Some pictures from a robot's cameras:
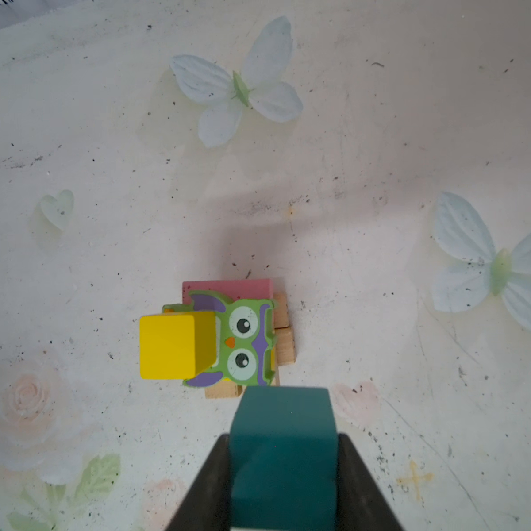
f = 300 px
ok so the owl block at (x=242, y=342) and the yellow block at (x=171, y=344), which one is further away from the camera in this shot owl block
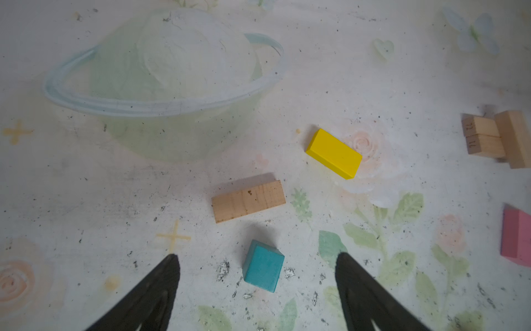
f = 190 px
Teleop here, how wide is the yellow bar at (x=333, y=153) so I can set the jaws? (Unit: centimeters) 3.3
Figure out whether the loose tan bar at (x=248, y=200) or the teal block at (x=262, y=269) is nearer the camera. teal block
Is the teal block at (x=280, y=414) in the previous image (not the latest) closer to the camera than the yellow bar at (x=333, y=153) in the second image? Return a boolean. true
